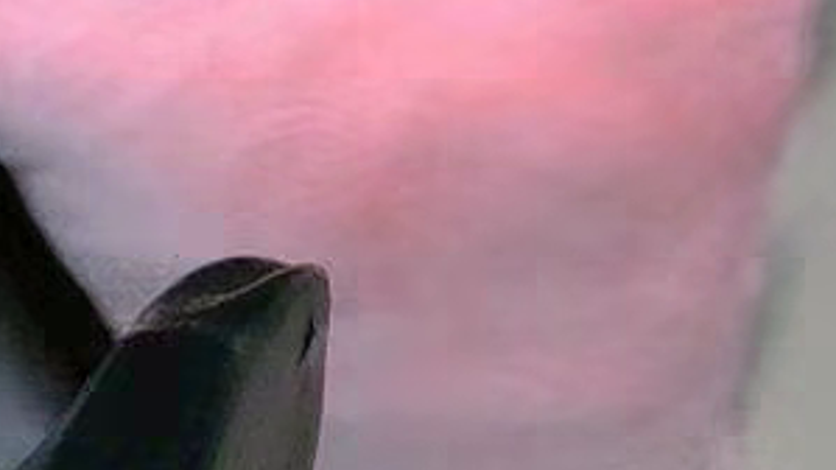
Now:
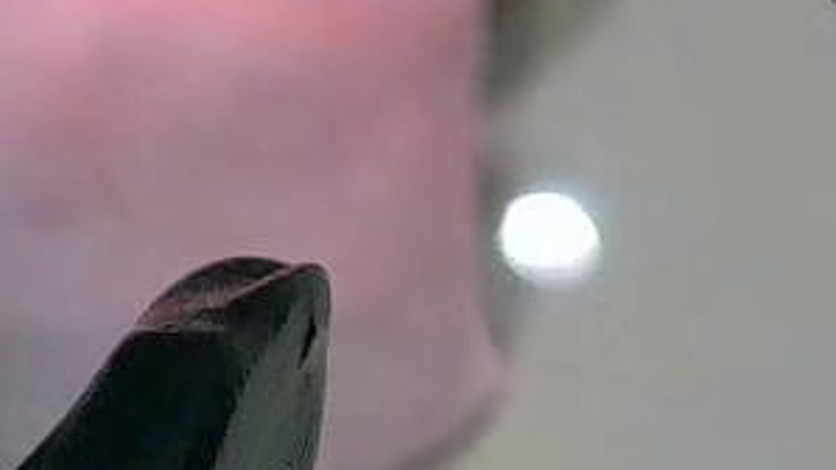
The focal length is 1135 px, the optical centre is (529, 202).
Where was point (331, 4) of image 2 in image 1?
[656, 93]
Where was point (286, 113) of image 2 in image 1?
[594, 208]
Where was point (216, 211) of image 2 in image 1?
[506, 306]
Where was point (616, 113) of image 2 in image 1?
out of view
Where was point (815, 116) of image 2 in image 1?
out of view
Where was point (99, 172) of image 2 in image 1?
[395, 263]
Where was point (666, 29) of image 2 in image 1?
out of view
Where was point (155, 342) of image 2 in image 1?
on the gripper
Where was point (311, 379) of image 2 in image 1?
on the gripper
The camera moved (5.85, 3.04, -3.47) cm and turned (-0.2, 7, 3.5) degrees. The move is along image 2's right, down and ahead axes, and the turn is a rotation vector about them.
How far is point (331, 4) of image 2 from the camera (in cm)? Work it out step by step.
Same point in image 1: (656, 93)
Lens distortion: small
Corrected for the turn = (656, 93) rotated by (0.2, -7, -3.5) degrees = (510, 86)
Parallax in x = 510 − 331 = 179 px
Pixels from centre = 510 − 529 = -19 px
Depth = (focal length × move right − pixels from centre × move ahead) ÷ parallax = (1135 × 5.85 − (-19) × (-3.47)) ÷ 179 = (6639.75 − 65.93) ÷ 179 = 6573.82 ÷ 179 = 36.7 cm
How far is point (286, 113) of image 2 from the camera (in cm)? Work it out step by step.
Same point in image 1: (594, 208)
Lens distortion: small
Corrected for the turn = (594, 208) rotated by (0.2, -7, -3.5) degrees = (455, 204)
Parallax in x = 455 − 286 = 169 px
Pixels from centre = 455 − 529 = -74 px
Depth = (focal length × move right − pixels from centre × move ahead) ÷ parallax = (1135 × 5.85 − (-74) × (-3.47)) ÷ 169 = (6639.75 − 256.78) ÷ 169 = 6382.97 ÷ 169 = 37.8 cm
